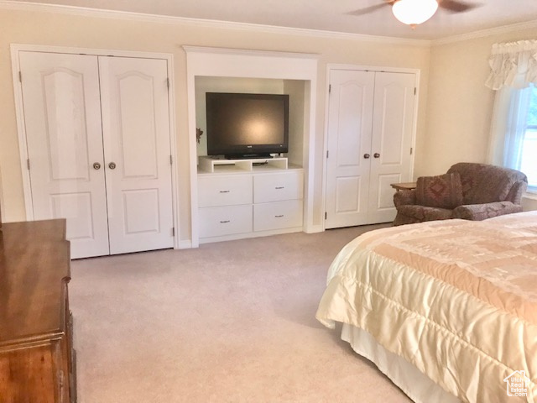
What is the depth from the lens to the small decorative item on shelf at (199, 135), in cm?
507.0
